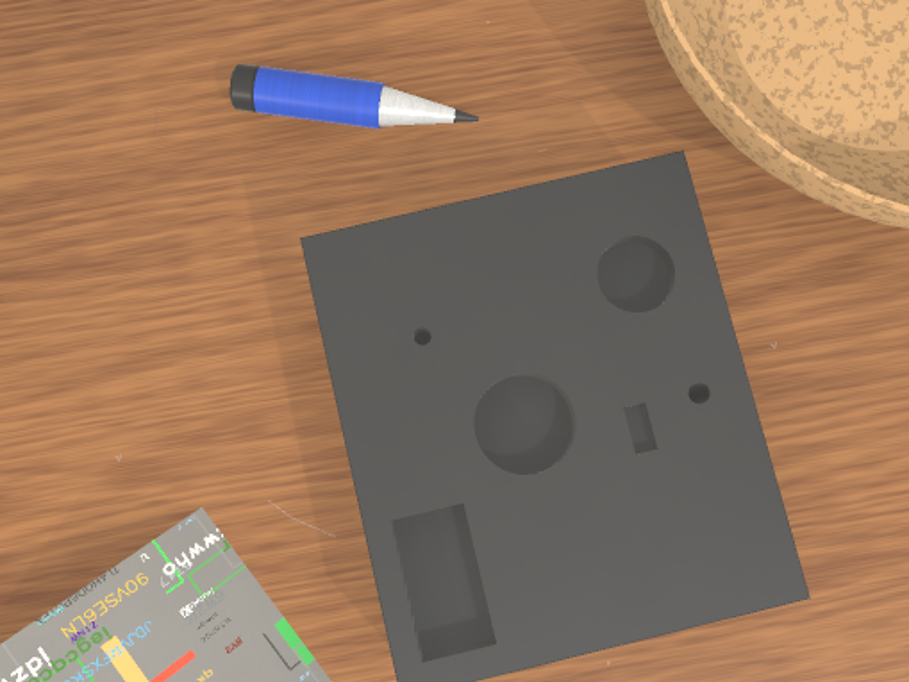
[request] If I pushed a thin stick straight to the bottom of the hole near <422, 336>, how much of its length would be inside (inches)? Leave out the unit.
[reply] 0.3
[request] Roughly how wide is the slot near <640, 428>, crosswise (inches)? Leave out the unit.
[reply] 0.3
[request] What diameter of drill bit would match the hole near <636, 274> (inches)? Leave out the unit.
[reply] 0.9
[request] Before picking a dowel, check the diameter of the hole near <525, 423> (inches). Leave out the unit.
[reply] 1.2
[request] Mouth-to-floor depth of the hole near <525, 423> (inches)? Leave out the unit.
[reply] 0.3
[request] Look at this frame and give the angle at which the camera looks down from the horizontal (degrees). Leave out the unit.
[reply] 82
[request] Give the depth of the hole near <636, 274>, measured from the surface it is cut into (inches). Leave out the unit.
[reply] 0.3
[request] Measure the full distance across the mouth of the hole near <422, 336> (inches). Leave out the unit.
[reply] 0.2
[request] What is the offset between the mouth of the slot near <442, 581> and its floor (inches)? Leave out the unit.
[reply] 0.3
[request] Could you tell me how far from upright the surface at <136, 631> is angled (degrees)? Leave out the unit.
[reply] 62
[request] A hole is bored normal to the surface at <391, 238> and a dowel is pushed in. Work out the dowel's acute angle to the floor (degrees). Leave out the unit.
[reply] 90
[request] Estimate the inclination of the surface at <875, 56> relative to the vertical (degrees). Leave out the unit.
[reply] 90
